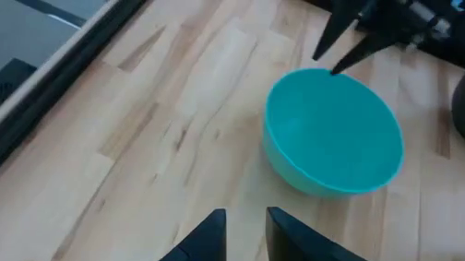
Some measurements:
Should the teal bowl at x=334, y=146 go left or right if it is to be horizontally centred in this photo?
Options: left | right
left
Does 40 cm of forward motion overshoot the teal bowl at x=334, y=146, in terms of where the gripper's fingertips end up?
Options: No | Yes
Yes
